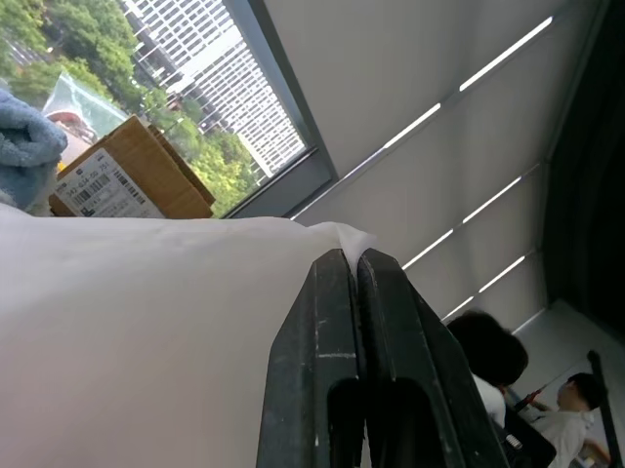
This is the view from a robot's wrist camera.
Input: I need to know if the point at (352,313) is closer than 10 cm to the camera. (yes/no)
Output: yes
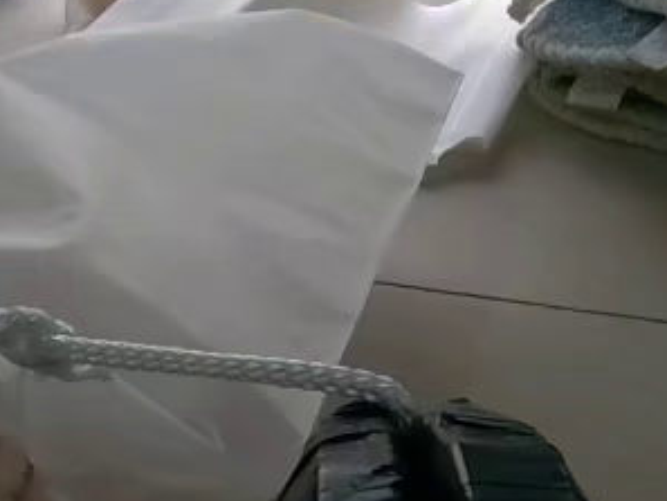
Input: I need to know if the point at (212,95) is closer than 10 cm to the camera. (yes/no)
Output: no
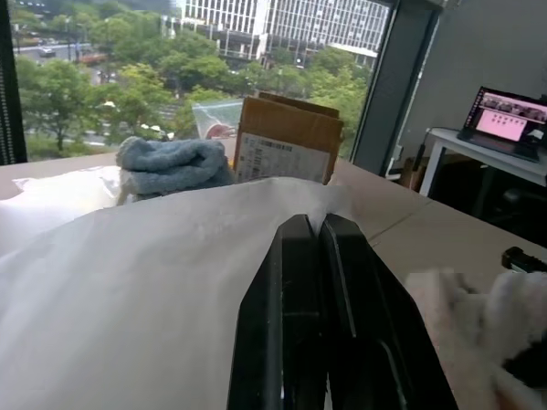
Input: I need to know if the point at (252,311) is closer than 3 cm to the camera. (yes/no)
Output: no
